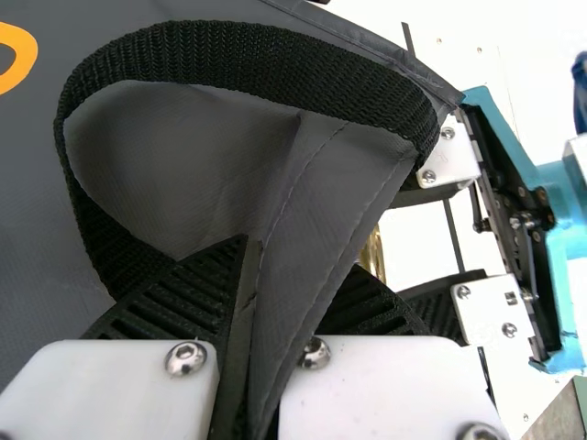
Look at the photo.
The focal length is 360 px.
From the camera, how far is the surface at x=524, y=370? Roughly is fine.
It's 61 cm away.
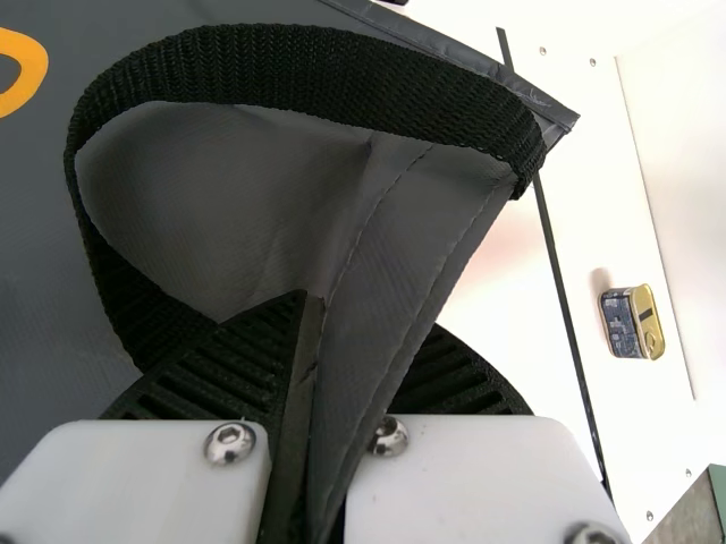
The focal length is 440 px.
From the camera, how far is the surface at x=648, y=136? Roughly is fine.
It's 72 cm away.
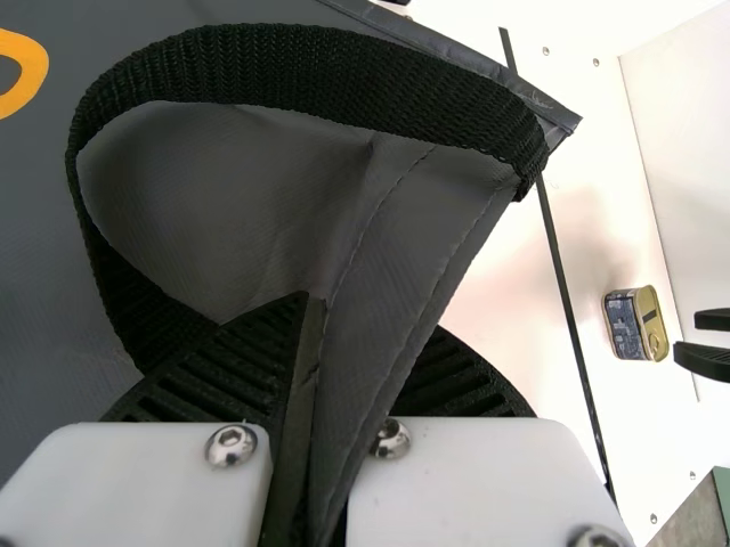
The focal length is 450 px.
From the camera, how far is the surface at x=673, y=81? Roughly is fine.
It's 69 cm away.
